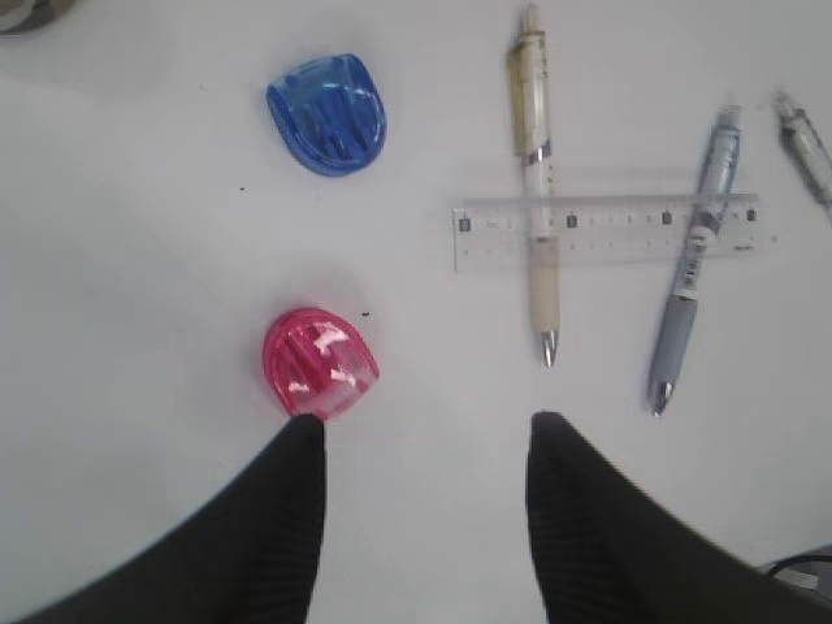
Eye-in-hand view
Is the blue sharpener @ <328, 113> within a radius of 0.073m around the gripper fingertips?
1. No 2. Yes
1
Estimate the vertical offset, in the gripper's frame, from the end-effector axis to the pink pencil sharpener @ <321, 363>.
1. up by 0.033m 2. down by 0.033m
2
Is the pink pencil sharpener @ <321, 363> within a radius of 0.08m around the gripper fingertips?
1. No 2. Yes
1
